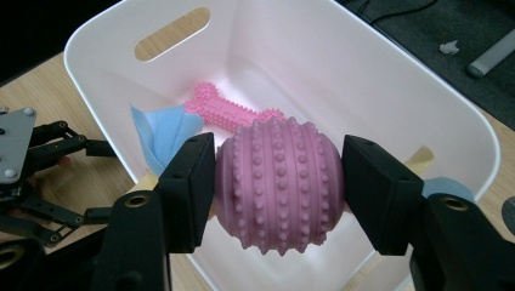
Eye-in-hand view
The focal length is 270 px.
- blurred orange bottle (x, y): can't see any blurred orange bottle
- pink studded ball pixel: (279, 181)
- pixel of the pink bone toy: (227, 112)
